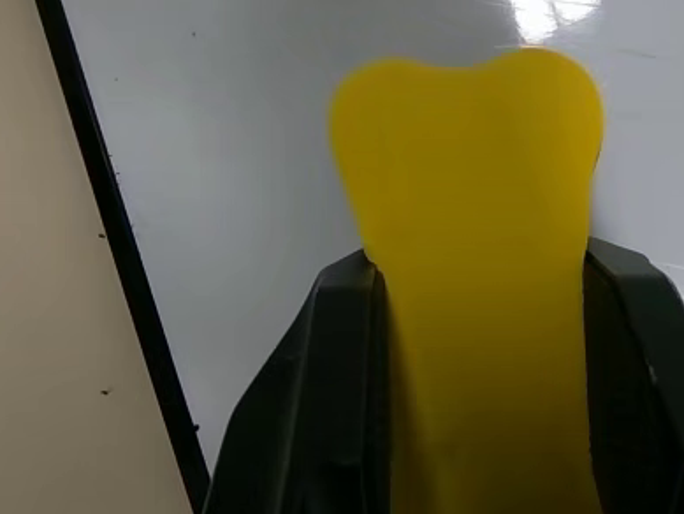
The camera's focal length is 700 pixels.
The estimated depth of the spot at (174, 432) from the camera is 121 mm.
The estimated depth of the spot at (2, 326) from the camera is 116 mm.
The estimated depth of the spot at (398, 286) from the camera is 85 mm.
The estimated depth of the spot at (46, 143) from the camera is 121 mm.
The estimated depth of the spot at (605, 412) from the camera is 76 mm.
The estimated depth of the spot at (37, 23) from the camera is 122 mm.
